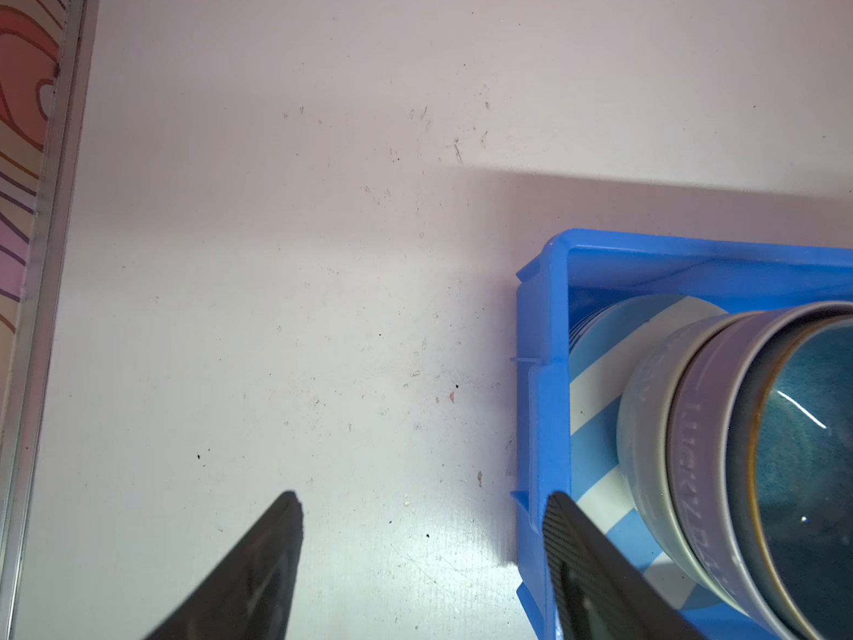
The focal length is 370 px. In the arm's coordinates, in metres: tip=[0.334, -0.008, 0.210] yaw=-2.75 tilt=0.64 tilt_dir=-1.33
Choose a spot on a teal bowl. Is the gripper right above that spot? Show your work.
Teal bowl: pixel (835, 425)
Spot straight below the gripper: (393, 422)
Offset right in the picture ≈ 0.255 m
Offset up in the picture ≈ 0.004 m
Picture right, in the arm's axes = (cos(yaw), sin(yaw)) = (cos(-2.75), sin(-2.75)) = (-0.924, -0.382)
Picture up, in the arm's axes = (-sin(yaw), cos(yaw)) = (0.382, -0.924)
Move = offset right × picture right + offset up × picture up = 0.255 × (-0.924, -0.382) + 0.004 × (0.382, -0.924) = (-0.234, -0.101) m
New position = tip + move = (0.334, -0.008) + (-0.234, -0.101) = (0.100, -0.109) m
Distance to move = √((-0.234)² + (-0.101)²) = 0.255 m
Lined up (within 0.02 m)? 0.255 ≥ 0.02, so no
